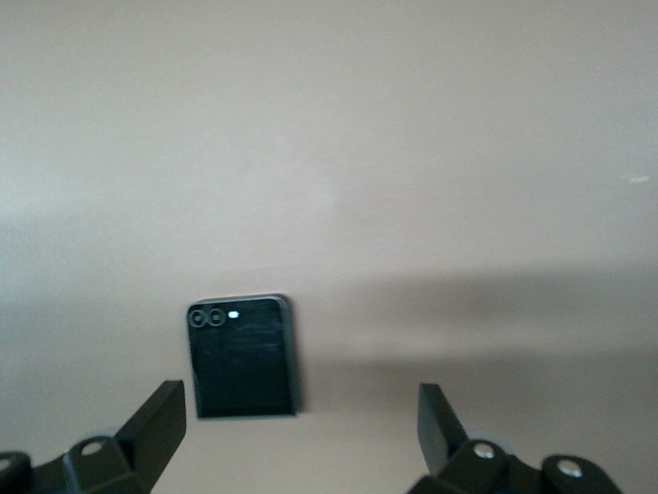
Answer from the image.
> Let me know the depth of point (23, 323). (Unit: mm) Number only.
316
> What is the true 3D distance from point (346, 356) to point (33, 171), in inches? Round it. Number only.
11
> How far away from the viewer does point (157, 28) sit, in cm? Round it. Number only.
29
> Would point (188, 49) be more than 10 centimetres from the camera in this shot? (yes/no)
Yes.
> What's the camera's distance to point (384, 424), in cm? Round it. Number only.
27
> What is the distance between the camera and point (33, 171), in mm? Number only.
310
